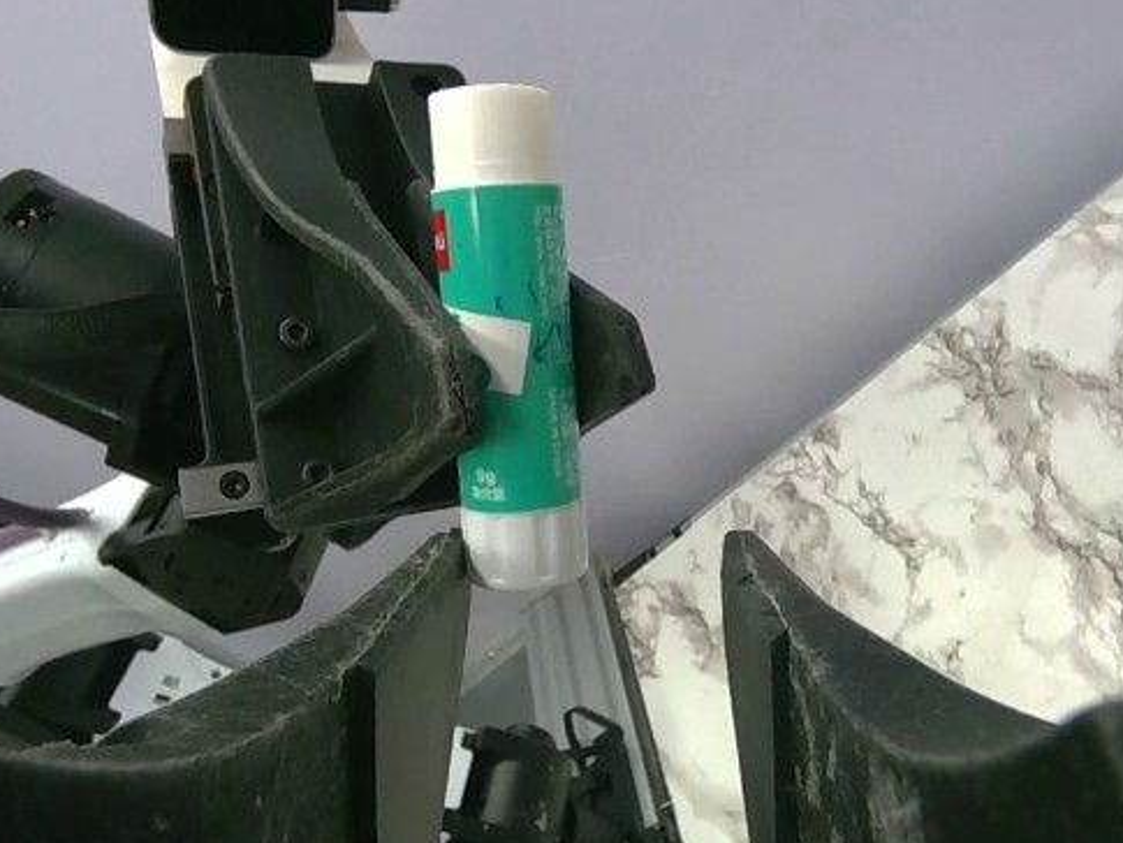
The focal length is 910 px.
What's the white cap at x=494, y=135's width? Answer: 17 millimeters
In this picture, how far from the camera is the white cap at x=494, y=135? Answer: 125 millimeters
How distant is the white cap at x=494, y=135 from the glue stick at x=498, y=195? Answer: 8 millimeters
